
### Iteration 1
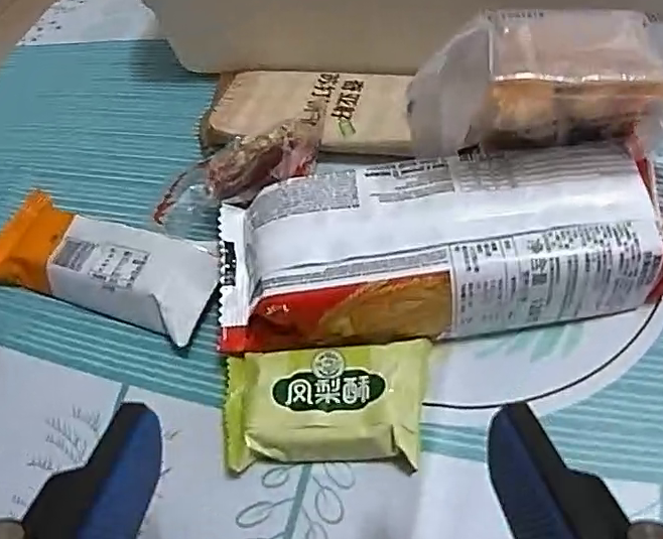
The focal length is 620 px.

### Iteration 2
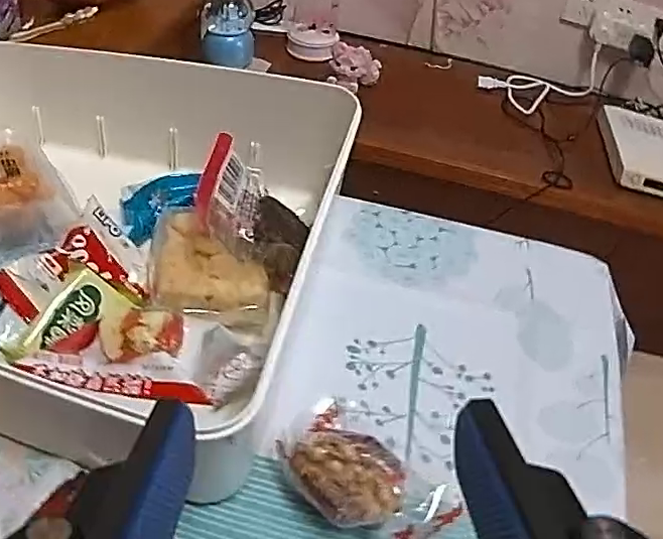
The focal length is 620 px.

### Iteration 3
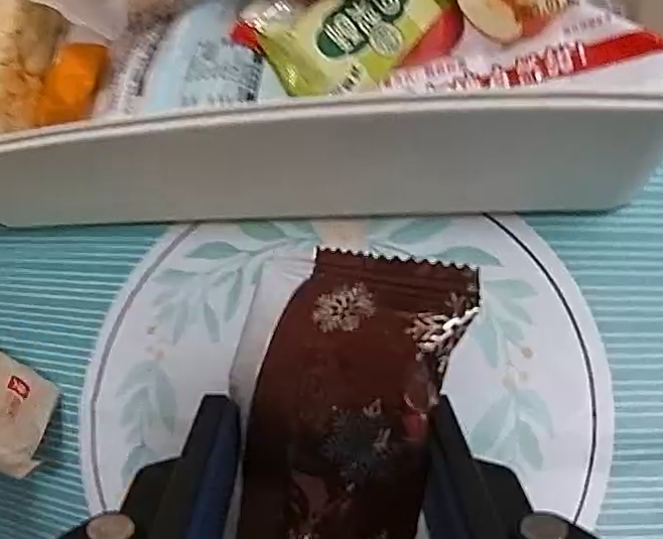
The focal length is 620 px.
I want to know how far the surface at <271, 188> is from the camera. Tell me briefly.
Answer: Somewhere near 20.2 centimeters.
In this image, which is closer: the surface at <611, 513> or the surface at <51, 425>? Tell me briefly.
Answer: The surface at <611, 513>, it seems.
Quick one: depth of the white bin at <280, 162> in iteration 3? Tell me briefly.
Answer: Estimated at 18.1 centimeters.
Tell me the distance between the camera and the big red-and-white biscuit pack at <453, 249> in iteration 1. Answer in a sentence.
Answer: I'd estimate 20.2 centimeters.
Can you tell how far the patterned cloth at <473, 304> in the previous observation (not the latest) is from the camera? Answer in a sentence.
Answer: That's 37.2 centimeters.
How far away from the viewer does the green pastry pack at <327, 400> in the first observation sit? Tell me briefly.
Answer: Roughly 20.4 centimeters from the viewpoint.
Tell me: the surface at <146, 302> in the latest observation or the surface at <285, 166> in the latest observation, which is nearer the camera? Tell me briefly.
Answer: Looks like the surface at <285, 166> in the latest observation.
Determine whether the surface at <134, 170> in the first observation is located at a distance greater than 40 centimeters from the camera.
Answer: No
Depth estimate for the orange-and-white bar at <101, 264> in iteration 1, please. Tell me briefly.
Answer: Estimated at 24.9 centimeters.
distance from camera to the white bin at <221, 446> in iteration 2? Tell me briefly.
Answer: About 21.2 centimeters from the camera.
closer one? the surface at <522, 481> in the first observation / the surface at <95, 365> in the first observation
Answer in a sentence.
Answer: The surface at <522, 481> in the first observation is nearer the lens.
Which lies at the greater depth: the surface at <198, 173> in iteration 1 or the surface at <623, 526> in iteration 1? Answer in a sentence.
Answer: My answer is the surface at <198, 173> in iteration 1.
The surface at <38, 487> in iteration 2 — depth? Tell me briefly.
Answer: About 26.2 centimeters from the camera.
